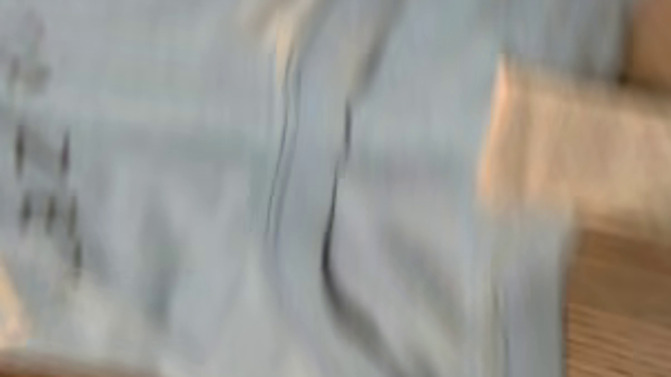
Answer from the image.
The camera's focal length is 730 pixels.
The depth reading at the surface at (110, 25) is 23.9 cm.
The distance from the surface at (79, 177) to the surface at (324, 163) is 11.3 cm.
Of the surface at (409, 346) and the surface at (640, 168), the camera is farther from the surface at (409, 346).
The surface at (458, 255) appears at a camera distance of 19.1 cm.
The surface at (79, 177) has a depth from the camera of 27.2 cm.
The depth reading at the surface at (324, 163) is 20.7 cm.
